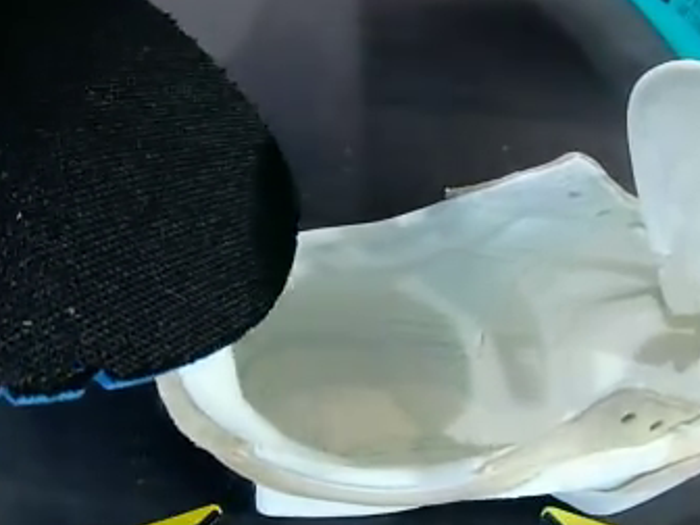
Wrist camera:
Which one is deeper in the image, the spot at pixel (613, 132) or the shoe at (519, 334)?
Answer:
The spot at pixel (613, 132) is deeper.
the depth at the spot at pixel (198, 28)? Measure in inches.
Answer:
That's 14.4in.
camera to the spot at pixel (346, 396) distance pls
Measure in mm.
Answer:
175mm.
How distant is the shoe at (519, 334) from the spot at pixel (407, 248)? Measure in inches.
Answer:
About 2.8in.
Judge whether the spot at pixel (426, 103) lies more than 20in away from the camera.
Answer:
No
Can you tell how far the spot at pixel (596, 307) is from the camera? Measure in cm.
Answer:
Depth: 16.6cm.
